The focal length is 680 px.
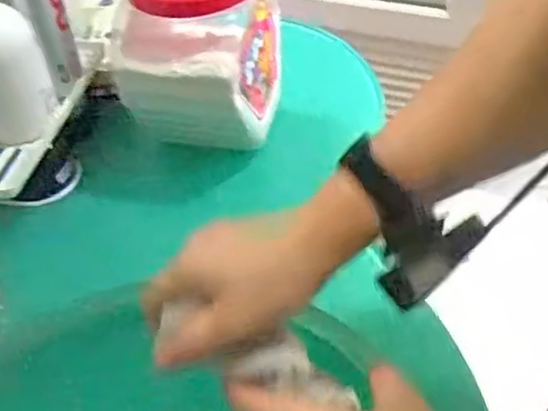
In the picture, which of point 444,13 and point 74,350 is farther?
point 444,13

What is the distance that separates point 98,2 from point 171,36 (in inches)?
7.79

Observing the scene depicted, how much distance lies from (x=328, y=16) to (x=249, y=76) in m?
0.912

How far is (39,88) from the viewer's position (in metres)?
0.578

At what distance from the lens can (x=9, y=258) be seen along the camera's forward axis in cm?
66.6

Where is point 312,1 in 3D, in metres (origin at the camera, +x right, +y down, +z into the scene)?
(0.085, -0.446, 1.468)

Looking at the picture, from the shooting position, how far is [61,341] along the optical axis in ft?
1.900

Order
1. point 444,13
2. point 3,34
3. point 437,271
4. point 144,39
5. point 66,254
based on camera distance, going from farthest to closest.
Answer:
point 444,13, point 66,254, point 144,39, point 3,34, point 437,271

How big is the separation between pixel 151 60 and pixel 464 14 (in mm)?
1053

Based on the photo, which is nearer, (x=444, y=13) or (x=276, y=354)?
(x=276, y=354)

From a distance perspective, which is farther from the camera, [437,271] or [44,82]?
[44,82]

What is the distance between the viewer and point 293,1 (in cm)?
146.6

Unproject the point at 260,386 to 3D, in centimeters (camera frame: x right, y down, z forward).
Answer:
(-0.7, 10.7, 41.3)

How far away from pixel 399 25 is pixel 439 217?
3.774 ft

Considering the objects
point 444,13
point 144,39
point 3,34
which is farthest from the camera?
point 444,13

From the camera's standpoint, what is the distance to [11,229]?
65.8 cm

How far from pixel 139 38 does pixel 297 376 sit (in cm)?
34.8

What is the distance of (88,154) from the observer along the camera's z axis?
0.653 m

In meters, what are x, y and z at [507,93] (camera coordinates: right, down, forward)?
(0.144, -0.069, 0.408)

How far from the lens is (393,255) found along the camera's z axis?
398 millimetres

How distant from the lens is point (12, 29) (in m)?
0.549

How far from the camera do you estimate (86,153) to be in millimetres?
651

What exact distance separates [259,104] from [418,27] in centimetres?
90.5
